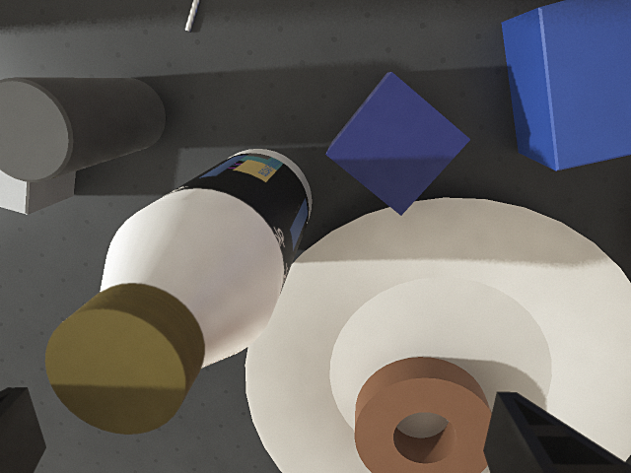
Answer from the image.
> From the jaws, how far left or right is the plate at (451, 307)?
Right: 80 mm.
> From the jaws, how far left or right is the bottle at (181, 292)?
Left: 20 mm.
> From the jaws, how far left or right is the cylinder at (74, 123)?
Left: 68 mm.
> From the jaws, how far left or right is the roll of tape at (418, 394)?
Right: 62 mm.
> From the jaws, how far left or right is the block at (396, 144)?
Right: 43 mm.
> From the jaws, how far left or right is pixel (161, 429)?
Left: 82 mm.
